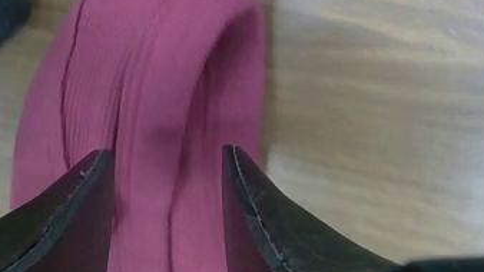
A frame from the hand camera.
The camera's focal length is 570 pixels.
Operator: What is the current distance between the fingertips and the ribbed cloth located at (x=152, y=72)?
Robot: About 4 cm
